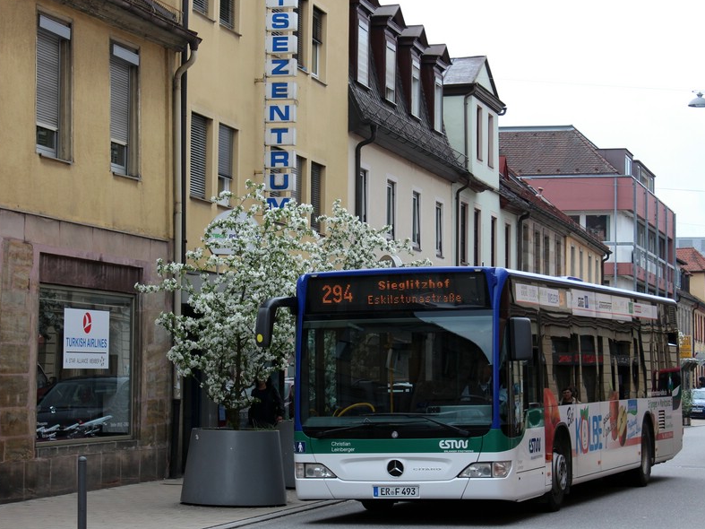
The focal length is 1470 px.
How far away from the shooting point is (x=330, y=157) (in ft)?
97.6

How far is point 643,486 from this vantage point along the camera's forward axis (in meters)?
21.9

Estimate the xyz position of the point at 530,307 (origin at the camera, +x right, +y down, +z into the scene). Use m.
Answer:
(2.01, 0.49, 16.56)

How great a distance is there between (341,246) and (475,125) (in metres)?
21.4

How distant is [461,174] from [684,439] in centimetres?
994

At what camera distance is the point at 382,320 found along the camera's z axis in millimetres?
15712

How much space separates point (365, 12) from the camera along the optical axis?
110 ft

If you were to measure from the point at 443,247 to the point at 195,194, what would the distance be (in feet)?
54.6

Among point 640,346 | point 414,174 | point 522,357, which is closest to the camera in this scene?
point 522,357

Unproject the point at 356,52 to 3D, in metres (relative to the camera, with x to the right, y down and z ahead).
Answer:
(0.10, -4.74, 32.76)

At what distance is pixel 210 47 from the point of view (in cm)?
2420

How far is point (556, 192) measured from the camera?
2950 inches

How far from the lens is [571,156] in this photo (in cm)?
7787

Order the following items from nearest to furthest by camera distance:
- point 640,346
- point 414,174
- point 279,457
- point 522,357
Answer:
point 522,357 < point 279,457 < point 640,346 < point 414,174

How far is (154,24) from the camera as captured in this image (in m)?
21.8

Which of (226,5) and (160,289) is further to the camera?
(226,5)

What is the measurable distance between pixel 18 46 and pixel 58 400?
4.71 meters

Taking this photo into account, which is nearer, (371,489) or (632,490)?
(371,489)

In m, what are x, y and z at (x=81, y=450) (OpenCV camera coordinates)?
(-3.68, 2.53, 19.91)

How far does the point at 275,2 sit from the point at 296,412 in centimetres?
1121

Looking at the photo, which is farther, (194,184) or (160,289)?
(194,184)

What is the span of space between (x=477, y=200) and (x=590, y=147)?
36.3 meters

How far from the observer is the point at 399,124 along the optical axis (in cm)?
3516
